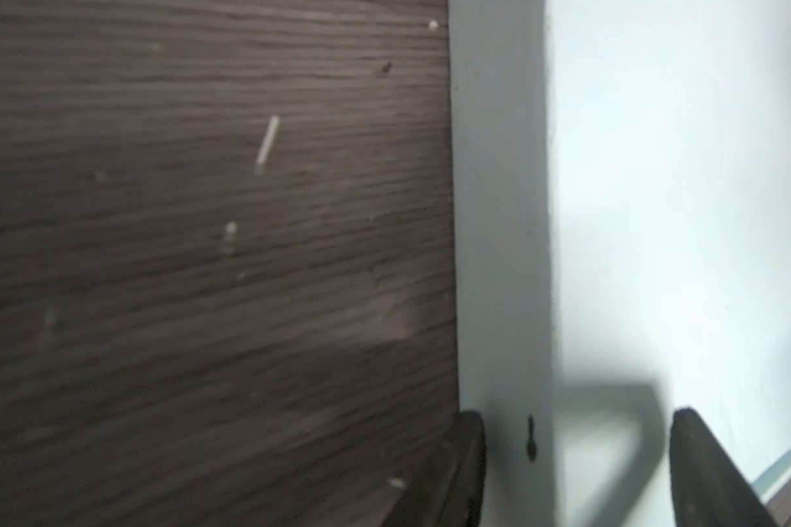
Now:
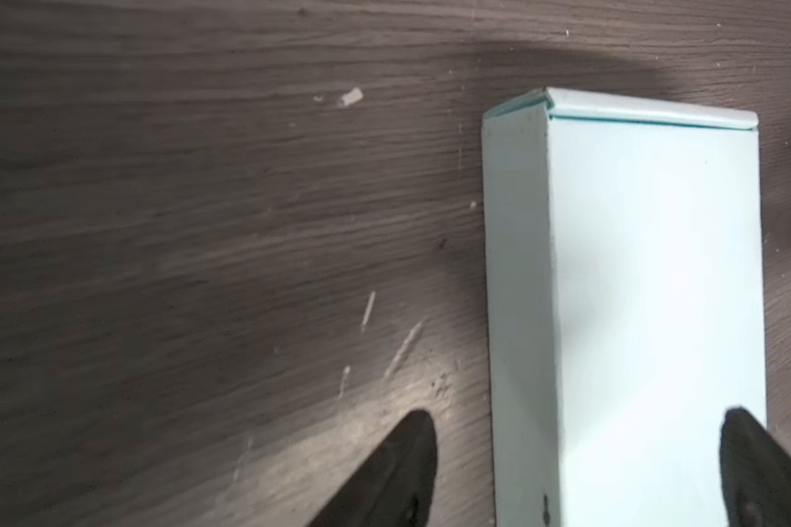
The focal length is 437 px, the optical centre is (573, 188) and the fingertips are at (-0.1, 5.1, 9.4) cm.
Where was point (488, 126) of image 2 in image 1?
out of view
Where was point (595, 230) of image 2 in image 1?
[605, 26]
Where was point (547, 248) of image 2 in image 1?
[540, 35]
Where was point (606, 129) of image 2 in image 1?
out of view
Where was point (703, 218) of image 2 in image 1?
[745, 64]
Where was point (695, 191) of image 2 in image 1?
[737, 24]
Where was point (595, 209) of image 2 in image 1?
out of view
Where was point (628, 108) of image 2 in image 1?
out of view
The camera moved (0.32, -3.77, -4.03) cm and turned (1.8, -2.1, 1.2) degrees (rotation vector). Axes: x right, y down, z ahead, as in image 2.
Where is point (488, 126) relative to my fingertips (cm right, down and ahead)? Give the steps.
In image 1: out of view, so can't triangulate
Depth ≈ 14.3 cm
Right of the camera = (x - centre x) × depth / focal length = (488 - 573) × 14.3 / 437 = -2.8 cm
Down from the camera = (y - centre y) × depth / focal length = (126 - 188) × 14.3 / 437 = -2.0 cm
From the fingertips = (right, down, depth) - fingertips = (-2.8, -2.0, 14.3) - (-0.1, 5.1, 9.4) = (-2.7, -7.1, 4.9) cm
Between the fingers? no
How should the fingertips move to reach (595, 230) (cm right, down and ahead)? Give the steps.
In image 1: (605, 26)
Lens distortion: small
Without the rotation = (605, 26) rotated by (-1.8, 2.1, -1.2) degrees = (617, 40)
Shift in y = 40 - 230 = -190 px
Pixels from centre = 40 - 188 = -148 px
Depth = (focal length × move down - pixels from centre × move ahead) / shift = (437 × (-3.77) - (-148) × (-4.03)) / (-190) = (-1647.49 - 596.44) / (-190) = -2243.93 / (-190) = 11.8 cm
Right of the camera = (x - centre x) × depth / focal length = (595 - 573) × 11.8 / 437 = 0.6 cm
Down from the camera = (y - centre y) × depth / focal length = (230 - 188) × 11.8 / 437 = 1.1 cm
From the fingertips = (right, down, depth) - fingertips = (0.6, 1.1, 11.8) - (-0.1, 5.1, 9.4) = (0.7, -4.0, 2.4) cm
Between the fingers? no
